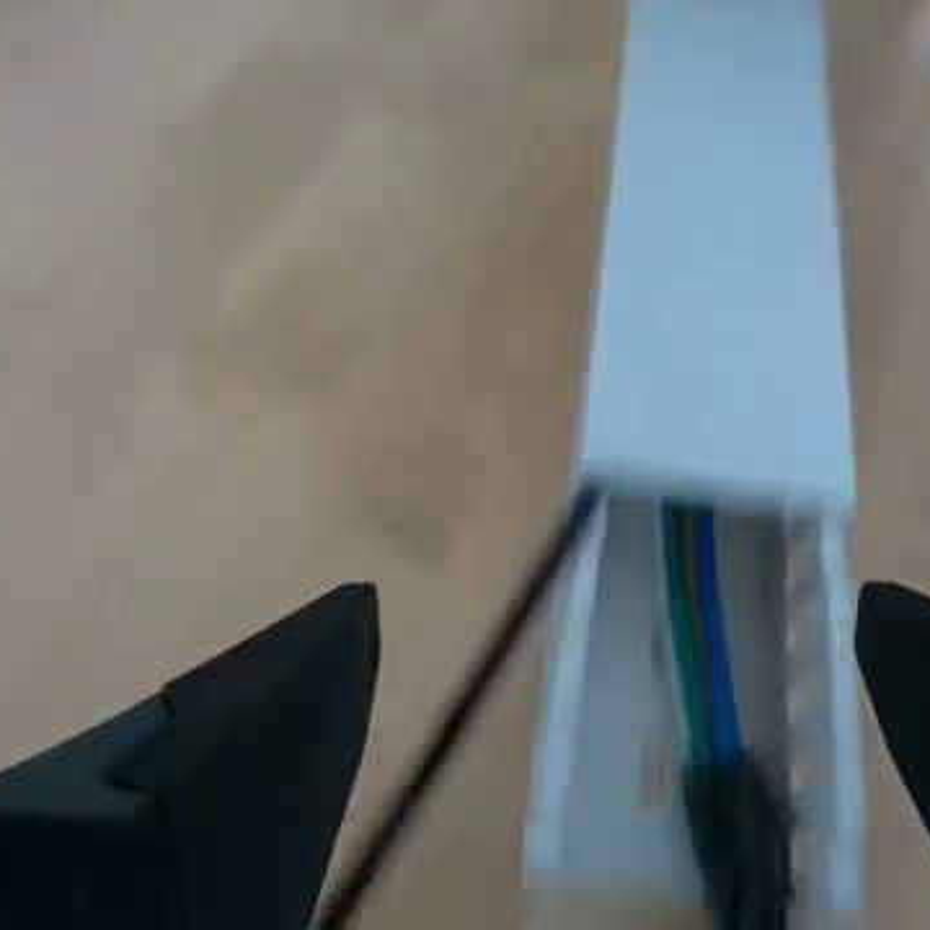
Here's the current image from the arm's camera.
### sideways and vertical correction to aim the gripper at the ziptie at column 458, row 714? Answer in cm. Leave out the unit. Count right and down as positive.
(-3.0, 5.0)

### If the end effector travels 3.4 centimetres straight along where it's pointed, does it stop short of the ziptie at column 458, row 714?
yep

